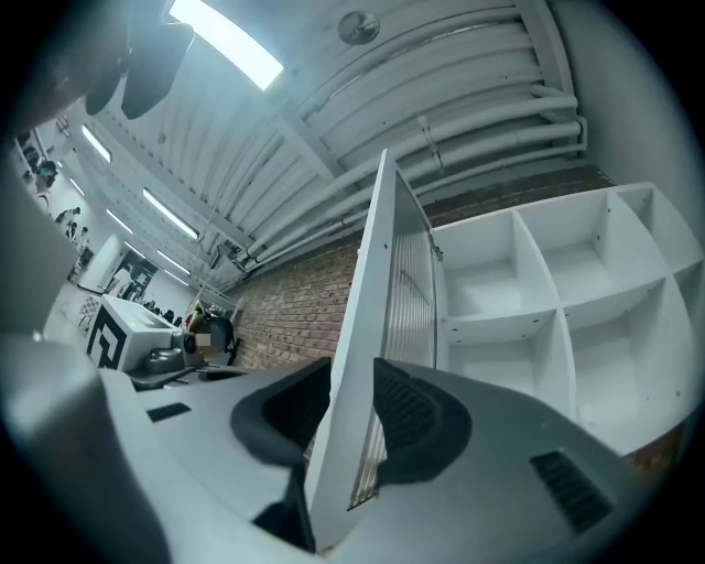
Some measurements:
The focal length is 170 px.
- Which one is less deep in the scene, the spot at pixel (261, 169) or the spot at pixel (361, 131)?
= spot at pixel (361, 131)
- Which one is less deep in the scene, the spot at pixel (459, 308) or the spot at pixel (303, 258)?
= spot at pixel (459, 308)
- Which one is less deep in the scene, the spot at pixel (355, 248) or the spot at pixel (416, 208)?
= spot at pixel (416, 208)
